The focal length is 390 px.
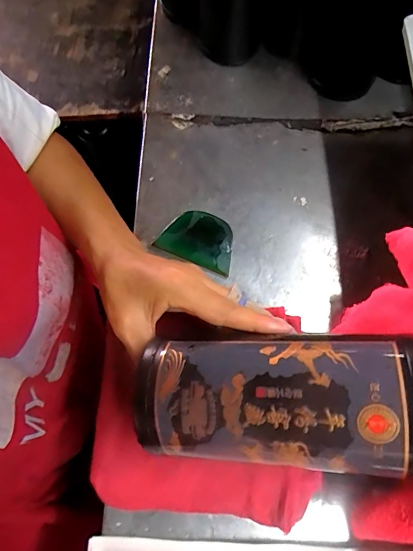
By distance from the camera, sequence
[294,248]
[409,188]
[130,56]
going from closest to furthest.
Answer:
[294,248] → [409,188] → [130,56]

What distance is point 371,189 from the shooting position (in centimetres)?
45.3

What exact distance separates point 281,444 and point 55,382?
0.24 metres

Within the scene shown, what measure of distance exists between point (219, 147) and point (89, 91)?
11.35 inches

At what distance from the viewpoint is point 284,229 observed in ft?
1.35

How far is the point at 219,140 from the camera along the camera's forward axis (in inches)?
18.22

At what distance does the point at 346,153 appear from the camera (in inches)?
18.04

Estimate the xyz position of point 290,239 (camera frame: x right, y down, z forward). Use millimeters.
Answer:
(87, -38, 405)

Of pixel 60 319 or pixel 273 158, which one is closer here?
pixel 60 319

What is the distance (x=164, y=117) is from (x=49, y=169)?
0.582 ft

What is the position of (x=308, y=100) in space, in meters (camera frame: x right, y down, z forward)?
(0.125, -0.216, 0.481)

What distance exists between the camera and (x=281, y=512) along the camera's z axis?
0.930ft

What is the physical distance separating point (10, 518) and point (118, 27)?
2.410 ft

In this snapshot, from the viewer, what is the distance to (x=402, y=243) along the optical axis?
301 mm

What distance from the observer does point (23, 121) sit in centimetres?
33.0

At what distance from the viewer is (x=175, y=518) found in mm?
317

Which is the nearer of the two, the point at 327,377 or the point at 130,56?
the point at 327,377

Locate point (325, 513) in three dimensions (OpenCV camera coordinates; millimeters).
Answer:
(103, 207, 339)

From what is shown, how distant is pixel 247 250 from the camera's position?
0.40 metres

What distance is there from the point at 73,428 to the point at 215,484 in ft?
0.56

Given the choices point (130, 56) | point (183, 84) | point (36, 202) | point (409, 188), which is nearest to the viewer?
point (36, 202)

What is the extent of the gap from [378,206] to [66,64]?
1.775 feet
